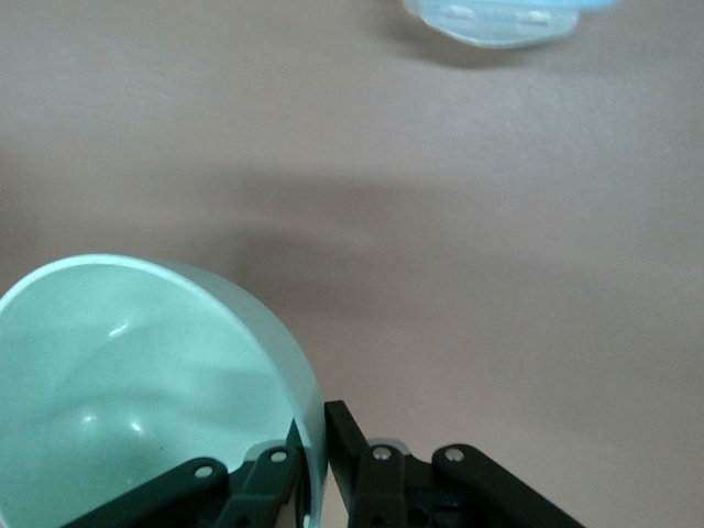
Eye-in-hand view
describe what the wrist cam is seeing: A pale mint-green, open-topped container is at the lower left, with its rim between two black gripper fingers. Part of a translucent light-blue object shows at the top edge. The rest is a plain greyish-beige surface with soft shadows.
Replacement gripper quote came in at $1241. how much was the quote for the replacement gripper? The quote was $1241.
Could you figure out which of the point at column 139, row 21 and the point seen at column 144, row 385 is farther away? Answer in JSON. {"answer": "point at column 139, row 21"}
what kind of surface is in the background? It's a plain, smooth greyish-beige surface.
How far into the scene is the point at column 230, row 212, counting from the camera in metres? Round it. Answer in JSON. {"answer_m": 0.35}
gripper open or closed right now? Closed on the container's rim
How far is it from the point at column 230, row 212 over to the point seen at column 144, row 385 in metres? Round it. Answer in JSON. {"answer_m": 0.19}
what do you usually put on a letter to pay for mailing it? A postage stamp
